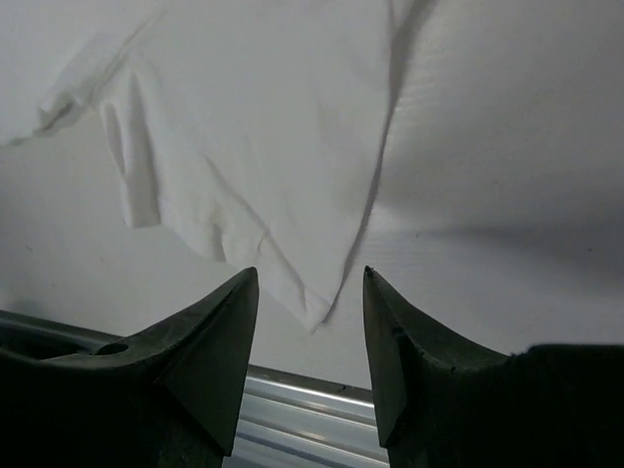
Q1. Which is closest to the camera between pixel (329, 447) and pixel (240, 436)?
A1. Pixel (329, 447).

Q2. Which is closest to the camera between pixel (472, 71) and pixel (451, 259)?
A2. Pixel (472, 71).

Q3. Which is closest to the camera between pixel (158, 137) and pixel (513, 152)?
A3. Pixel (513, 152).

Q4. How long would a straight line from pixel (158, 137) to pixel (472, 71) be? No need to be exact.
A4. 18 cm.

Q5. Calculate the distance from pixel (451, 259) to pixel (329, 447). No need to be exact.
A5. 17 cm.

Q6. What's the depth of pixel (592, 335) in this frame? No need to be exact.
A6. 16 cm.

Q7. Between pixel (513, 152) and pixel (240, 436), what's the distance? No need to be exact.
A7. 29 cm.

